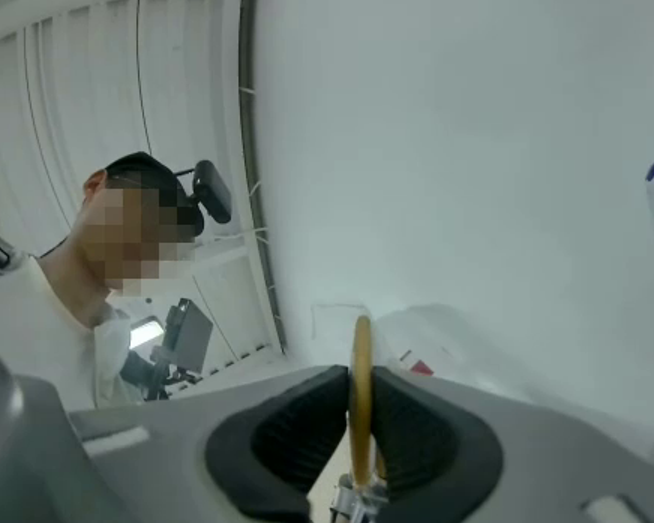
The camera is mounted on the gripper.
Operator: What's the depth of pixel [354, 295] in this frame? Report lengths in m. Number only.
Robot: 1.064
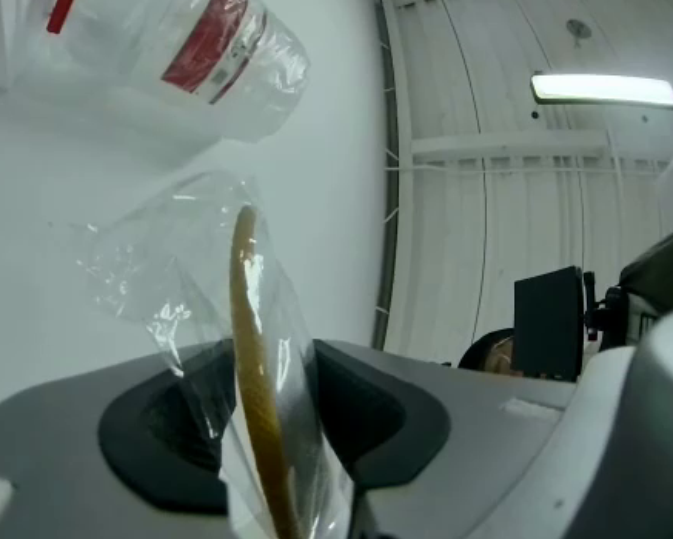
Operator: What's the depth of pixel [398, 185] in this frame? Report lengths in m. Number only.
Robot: 1.713
